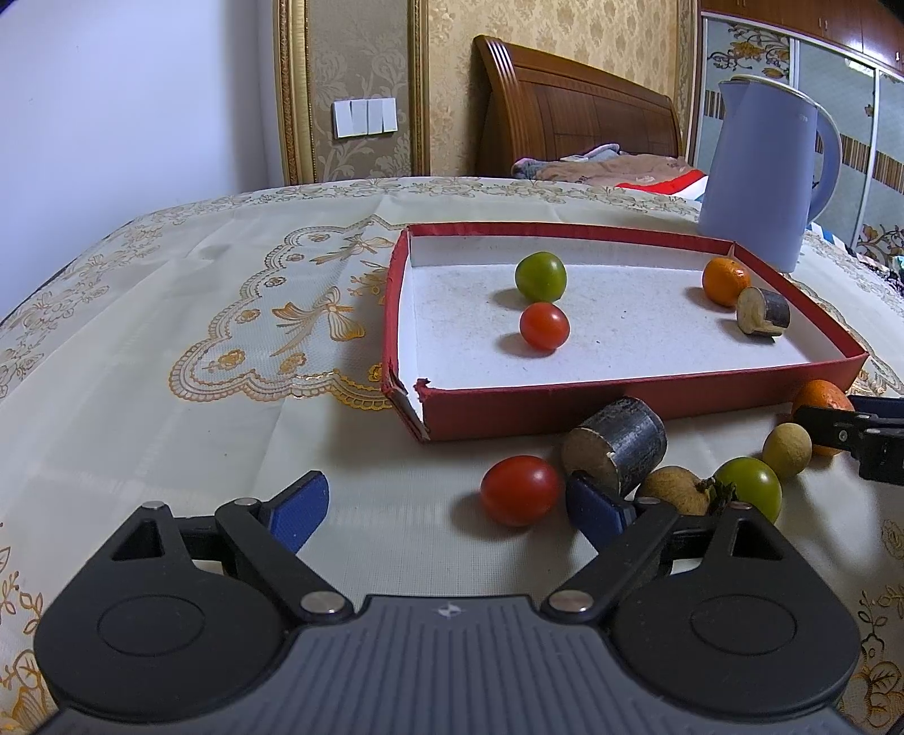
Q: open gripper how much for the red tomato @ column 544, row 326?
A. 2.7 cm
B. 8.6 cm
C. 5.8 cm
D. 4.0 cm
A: A
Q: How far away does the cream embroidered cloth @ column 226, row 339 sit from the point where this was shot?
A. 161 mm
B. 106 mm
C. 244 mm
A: C
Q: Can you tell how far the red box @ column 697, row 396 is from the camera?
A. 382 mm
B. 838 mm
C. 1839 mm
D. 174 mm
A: D
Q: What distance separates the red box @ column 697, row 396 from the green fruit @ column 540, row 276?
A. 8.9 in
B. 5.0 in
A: B
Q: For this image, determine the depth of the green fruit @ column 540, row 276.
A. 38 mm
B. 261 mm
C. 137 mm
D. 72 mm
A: B
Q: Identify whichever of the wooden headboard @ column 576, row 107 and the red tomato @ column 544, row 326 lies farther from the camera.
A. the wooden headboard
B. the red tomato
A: A
